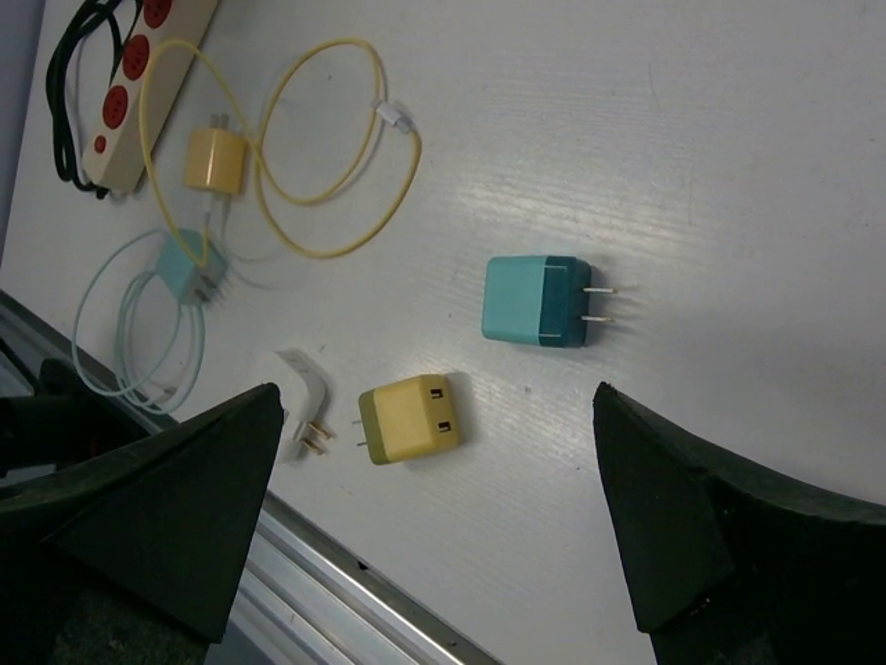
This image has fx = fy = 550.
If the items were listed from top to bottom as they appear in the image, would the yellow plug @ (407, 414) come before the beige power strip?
No.
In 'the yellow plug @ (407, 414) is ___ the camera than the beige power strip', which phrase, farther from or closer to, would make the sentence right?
Closer to.
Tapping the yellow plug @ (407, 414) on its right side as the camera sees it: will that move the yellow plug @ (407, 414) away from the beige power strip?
No.
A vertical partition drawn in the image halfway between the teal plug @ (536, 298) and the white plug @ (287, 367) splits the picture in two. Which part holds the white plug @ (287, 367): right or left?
Left.
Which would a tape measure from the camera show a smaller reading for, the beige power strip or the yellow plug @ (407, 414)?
The yellow plug.
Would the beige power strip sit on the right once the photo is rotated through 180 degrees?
Yes.
